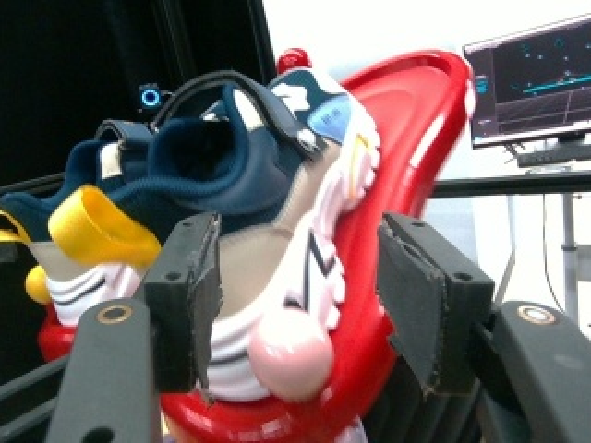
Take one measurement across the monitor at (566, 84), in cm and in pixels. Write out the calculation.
True size: about 36.5 cm
Edges: (553, 25), (578, 137)
Size in the image = sqrt((578 - 553)^2 + (137 - 25)^2) = 115 px
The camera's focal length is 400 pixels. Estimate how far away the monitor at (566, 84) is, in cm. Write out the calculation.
Depth = focal length * true size / size in the image = 400 * 36.5 / 115 = 127.0 cm
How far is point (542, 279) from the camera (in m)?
1.802
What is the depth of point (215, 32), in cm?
144.4
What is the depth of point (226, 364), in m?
0.157
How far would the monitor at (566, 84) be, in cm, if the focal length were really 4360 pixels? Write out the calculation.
Depth = focal length * true size / size in the image = 4360 * 36.5 / 115 = 1383.8 cm
